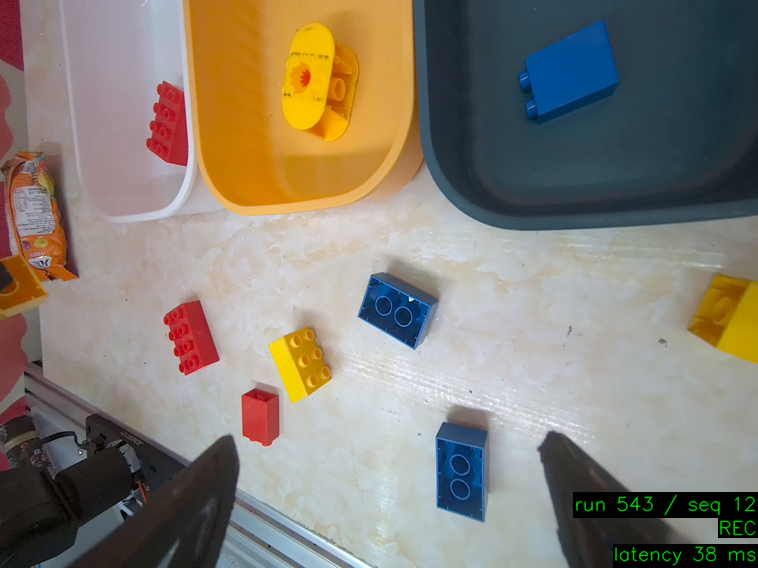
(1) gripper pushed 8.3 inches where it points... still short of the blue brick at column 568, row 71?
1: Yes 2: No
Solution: 2
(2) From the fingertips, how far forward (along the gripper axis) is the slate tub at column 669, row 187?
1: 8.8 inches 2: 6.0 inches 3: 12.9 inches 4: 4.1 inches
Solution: 4
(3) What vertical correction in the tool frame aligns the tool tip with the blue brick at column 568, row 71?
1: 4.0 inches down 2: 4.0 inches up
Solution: 2
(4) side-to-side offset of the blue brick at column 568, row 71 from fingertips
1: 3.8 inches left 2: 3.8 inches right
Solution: 2
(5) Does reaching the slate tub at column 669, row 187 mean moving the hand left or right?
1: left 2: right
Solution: 2
